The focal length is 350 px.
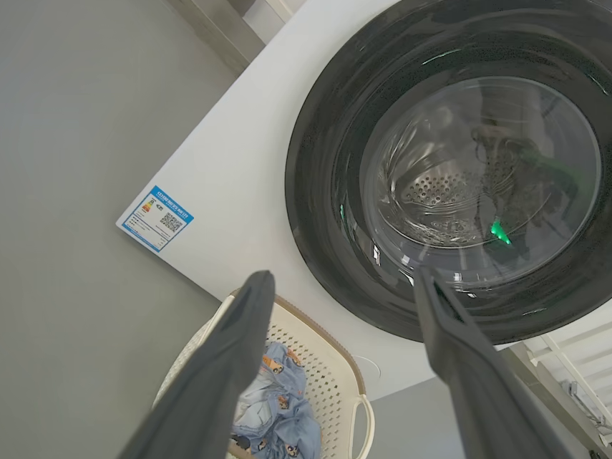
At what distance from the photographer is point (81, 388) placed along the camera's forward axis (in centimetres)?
43.7

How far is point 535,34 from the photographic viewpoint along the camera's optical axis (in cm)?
30.2

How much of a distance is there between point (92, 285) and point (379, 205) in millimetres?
395

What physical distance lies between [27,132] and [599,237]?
2.620 ft

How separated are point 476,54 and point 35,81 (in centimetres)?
67.0

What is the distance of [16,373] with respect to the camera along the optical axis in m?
0.405

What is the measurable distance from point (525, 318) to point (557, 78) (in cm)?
32.1

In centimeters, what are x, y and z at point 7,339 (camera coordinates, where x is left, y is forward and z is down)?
(31.8, 41.4, 11.8)

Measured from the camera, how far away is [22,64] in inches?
23.88

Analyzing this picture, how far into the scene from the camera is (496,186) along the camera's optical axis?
17.76 inches

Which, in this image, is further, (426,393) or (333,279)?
(426,393)

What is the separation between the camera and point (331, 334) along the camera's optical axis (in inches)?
24.06

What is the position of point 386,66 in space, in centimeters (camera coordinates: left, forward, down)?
(-7.8, 33.5, -15.8)

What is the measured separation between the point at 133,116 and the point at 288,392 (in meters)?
0.586

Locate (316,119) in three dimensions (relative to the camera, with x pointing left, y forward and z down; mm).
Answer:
(-10, 376, -116)

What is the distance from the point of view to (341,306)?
1.870 feet

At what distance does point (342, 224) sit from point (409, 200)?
0.109 metres

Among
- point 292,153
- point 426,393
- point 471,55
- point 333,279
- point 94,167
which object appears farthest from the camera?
point 426,393

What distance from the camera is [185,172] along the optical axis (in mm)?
475

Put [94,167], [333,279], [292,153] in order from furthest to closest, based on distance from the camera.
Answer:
[94,167], [333,279], [292,153]

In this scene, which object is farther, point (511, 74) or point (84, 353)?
point (84, 353)

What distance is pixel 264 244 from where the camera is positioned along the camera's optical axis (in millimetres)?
520

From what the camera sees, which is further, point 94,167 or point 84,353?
point 94,167
